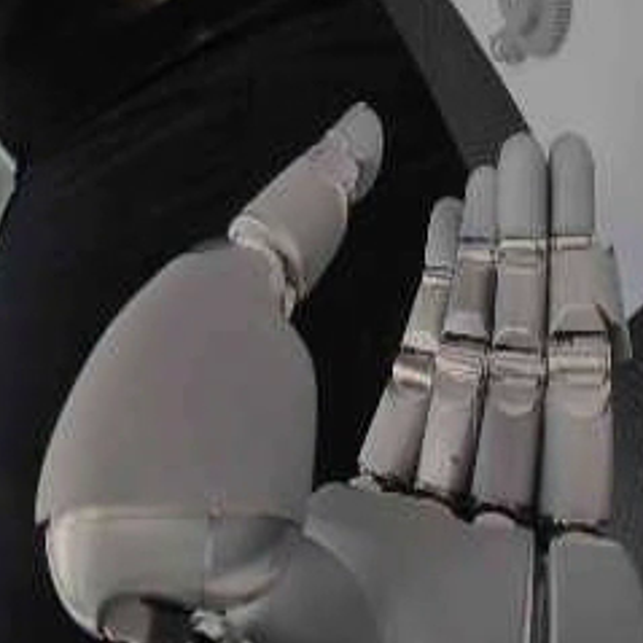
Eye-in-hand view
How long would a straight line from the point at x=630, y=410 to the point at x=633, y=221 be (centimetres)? 10.1 centimetres
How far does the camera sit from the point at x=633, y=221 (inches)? 5.3 inches
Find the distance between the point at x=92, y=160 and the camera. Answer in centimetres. 156.4 centimetres
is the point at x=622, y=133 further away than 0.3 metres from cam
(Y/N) N
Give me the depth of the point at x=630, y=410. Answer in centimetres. 17.4 centimetres
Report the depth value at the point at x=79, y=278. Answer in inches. 48.0 inches
